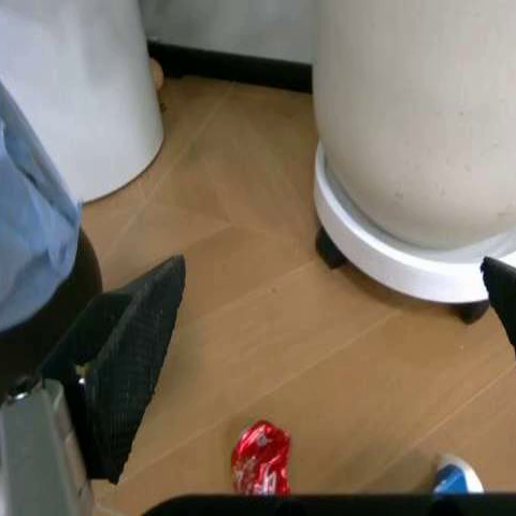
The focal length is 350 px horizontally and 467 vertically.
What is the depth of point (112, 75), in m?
0.65
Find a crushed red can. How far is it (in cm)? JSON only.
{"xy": [262, 448], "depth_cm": 39.4}
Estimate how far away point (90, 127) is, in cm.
64.7
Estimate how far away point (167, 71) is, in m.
1.06
